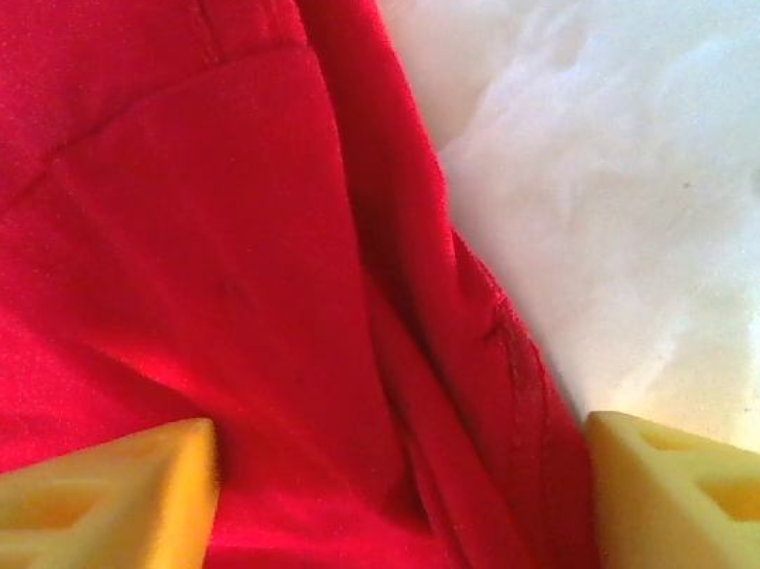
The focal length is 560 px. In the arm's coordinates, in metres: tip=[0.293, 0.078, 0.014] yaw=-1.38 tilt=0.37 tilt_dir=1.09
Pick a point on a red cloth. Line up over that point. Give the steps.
Red cloth: at (194, 222)
Going straight down, the gripper lands at: (398, 445)
Gap right in the image ≈ -0.034 m
Gap up in the image ≈ 0.037 m
Image right, in the arm's axes = (cos(yaw), sin(yaw)) = (cos(-1.38), sin(-1.38)) = (0.190, -0.982)
Image up, in the arm's axes = (-sin(yaw), cos(yaw)) = (0.982, 0.190)
Move = gap right × image right + gap up × image up = -0.034 × (0.190, -0.982) + 0.037 × (0.982, 0.190) = (0.030, 0.040) m
New position = tip + move = (0.293, 0.078) + (0.030, 0.040) = (0.323, 0.118) m
Length of the move = √(0.030² + 0.040²) = 0.050 m
Lined up before moving (within 0.02 m)? 0.050 ≥ 0.02, so no
